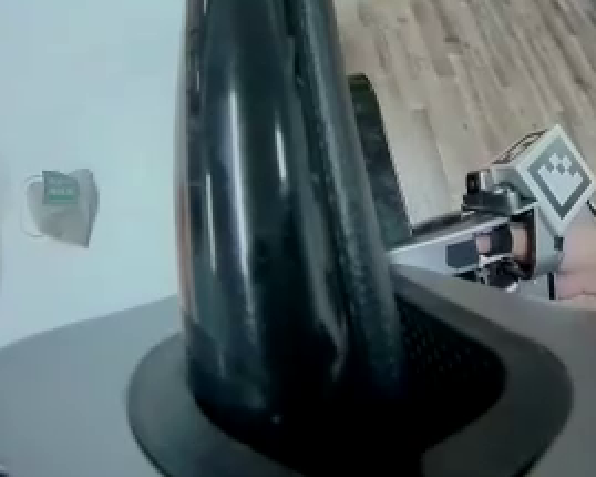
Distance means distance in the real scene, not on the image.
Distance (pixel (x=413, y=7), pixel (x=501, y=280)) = 1.391 m
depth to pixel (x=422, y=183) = 1.059 m
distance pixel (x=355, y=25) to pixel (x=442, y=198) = 0.750 m
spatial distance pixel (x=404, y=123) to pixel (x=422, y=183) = 0.223 m
